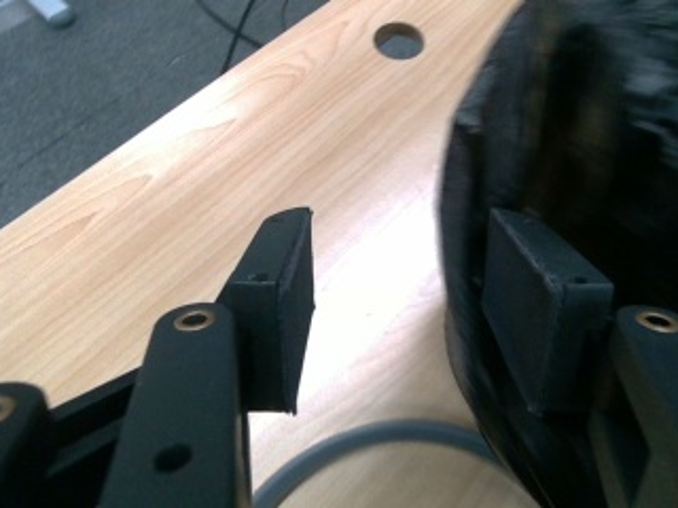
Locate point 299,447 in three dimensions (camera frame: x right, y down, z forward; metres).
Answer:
(-0.025, 0.126, 0.300)

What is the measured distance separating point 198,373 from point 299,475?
258 millimetres

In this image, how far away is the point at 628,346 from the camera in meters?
0.066

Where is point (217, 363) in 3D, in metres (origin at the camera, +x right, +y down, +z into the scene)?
(-0.017, 0.016, 0.067)

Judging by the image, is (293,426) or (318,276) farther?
(318,276)

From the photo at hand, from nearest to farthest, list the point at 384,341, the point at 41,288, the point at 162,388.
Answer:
the point at 162,388 → the point at 384,341 → the point at 41,288

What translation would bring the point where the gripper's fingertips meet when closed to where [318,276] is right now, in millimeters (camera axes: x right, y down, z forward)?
(-32, 15, 235)

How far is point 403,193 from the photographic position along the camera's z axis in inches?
14.64

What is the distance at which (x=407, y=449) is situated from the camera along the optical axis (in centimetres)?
29.7

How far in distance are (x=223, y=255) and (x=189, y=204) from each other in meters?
0.054

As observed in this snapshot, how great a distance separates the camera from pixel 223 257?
354mm

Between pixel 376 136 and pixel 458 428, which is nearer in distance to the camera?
pixel 458 428

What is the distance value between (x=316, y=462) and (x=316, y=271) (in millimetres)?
131

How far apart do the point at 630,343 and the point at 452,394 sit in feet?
0.851

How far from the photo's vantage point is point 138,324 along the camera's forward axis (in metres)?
0.335

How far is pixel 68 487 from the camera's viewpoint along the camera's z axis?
66 millimetres

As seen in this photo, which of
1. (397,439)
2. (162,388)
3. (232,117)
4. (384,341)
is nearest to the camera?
(162,388)

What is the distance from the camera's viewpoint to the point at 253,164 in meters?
0.386

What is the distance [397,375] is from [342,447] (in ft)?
0.194

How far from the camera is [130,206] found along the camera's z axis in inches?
14.68

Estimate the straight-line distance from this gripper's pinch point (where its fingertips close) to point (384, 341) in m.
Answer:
0.223

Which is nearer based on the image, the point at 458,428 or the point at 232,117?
the point at 458,428

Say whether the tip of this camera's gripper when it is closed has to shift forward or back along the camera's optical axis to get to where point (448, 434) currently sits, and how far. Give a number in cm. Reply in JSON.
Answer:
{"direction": "forward", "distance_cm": 18.9}

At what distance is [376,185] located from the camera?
375 mm

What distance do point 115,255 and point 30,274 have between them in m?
0.061

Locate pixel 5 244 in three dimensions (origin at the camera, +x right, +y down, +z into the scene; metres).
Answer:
(-0.251, -0.007, 0.363)

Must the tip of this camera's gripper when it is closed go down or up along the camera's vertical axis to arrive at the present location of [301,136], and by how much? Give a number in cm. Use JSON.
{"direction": "up", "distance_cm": 10.3}
